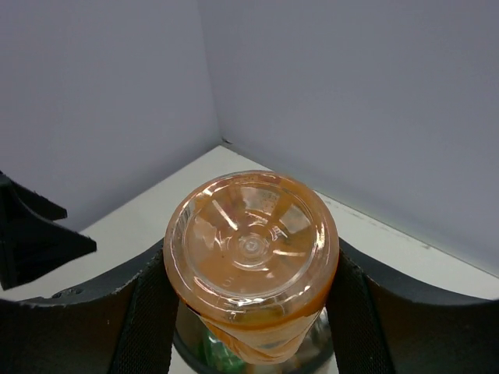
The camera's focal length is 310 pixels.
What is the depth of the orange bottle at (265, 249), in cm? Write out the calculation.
Physical size ≈ 5.7 cm
Endpoints: (199, 316), (318, 197)
Size in the image = √((318 − 199)² + (316 − 197)²) = 168 px
Distance from the camera = focal length × physical size / size in the image = 310 × 5.7 / 168 = 10.5 cm
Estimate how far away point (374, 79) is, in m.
0.572
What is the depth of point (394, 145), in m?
0.614
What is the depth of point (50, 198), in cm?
72.2
